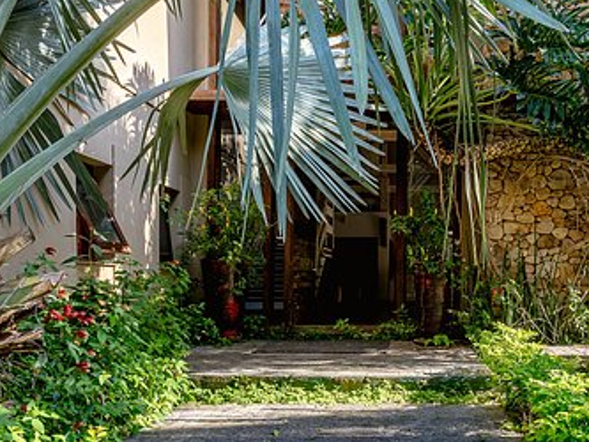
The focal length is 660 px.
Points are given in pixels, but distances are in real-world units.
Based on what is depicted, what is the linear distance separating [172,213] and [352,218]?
504 cm

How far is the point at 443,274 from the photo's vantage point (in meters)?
7.27

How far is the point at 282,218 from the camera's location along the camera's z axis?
1.76 meters

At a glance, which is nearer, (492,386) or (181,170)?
(492,386)

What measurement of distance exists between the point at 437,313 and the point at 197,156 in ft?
13.0

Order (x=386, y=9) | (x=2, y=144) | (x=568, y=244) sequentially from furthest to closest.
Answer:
(x=568, y=244), (x=2, y=144), (x=386, y=9)

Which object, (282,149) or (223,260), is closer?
(282,149)

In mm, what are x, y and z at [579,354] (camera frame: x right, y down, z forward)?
(2559, 1196, 5499)

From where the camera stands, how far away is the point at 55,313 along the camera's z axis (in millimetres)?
4078

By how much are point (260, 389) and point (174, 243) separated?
3.58m

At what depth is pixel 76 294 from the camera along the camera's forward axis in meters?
4.95

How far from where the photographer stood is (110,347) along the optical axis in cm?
435

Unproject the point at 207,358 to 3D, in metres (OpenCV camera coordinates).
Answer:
(-0.82, 1.38, 6.69)

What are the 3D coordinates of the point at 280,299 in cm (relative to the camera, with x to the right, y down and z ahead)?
(-17, 123, 1021)

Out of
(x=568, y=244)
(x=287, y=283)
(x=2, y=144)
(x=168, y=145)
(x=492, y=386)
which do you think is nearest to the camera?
(x=2, y=144)

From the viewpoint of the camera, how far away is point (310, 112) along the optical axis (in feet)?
15.6

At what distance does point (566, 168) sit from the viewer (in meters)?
7.31

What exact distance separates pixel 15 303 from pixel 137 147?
4.99m

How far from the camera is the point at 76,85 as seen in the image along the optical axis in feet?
14.8

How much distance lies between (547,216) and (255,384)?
3934 millimetres

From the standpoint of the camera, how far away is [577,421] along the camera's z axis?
9.11ft

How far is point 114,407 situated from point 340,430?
1378 mm

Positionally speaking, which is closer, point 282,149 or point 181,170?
point 282,149
